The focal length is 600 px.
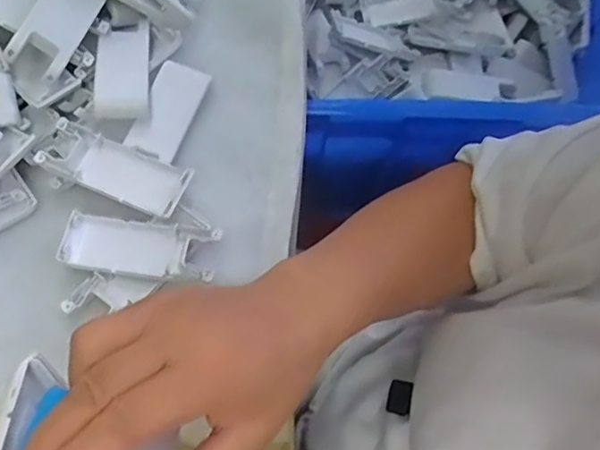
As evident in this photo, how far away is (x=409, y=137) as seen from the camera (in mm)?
570

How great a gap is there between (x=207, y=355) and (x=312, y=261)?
0.339 feet

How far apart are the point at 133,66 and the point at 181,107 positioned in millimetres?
48

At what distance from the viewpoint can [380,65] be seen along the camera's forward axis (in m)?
0.655

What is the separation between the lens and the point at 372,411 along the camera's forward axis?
428mm

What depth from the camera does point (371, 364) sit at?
457 mm

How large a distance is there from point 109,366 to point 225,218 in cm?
19.9

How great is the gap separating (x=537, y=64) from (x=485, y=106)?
0.575 ft

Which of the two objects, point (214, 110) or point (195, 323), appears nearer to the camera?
point (195, 323)

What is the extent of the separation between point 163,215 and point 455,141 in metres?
0.290

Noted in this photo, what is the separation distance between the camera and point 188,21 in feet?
1.560

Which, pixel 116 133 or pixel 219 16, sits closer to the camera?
pixel 116 133

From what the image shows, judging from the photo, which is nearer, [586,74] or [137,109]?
[137,109]

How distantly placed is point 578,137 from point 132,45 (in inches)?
12.55

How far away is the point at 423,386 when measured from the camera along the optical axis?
385mm

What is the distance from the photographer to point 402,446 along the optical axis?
1.244 ft

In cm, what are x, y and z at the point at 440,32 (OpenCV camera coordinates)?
(15.5, -21.4, 68.0)

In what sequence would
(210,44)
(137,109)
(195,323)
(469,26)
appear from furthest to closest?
(469,26), (210,44), (137,109), (195,323)

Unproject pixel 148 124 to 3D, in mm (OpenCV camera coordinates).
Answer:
(-111, -73, 430)

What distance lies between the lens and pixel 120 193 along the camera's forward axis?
0.407 m

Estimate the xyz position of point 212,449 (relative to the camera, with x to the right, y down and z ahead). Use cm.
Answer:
(-3.7, 9.5, 24.9)

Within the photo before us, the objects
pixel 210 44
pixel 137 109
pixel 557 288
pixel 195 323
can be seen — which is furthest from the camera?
pixel 210 44

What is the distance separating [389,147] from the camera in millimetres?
589
